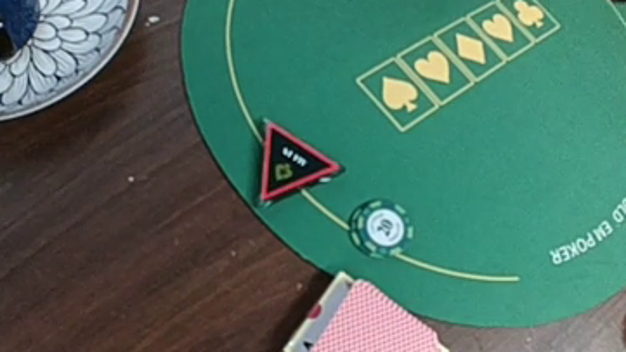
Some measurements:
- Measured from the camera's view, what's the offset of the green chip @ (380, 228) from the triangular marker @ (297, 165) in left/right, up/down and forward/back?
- right by 2.3in, down by 1.7in, forward by 0.1in
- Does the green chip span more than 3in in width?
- no
